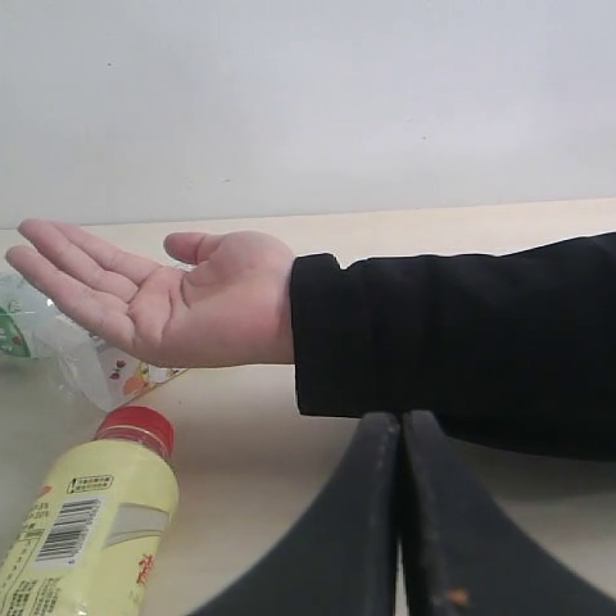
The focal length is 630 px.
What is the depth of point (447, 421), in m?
0.303
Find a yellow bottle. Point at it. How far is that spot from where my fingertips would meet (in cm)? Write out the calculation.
Where the fingertips would meet: pixel (399, 461), depth: about 12.0 cm
Yellow bottle: pixel (82, 552), depth: about 25.7 cm
Ahead = object depth - fingertip depth = 25.7 - 12.0 = 13.7 cm
Right of the fingertips: about -12.6 cm
Down from the fingertips: about 7.5 cm
Straight-line distance = sqrt(ahead^2 + right^2 + down^2) = sqrt(13.7^2 + (-12.6)^2 + 7.5^2) = 20.1 cm
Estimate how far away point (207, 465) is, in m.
0.378
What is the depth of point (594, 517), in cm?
34.1
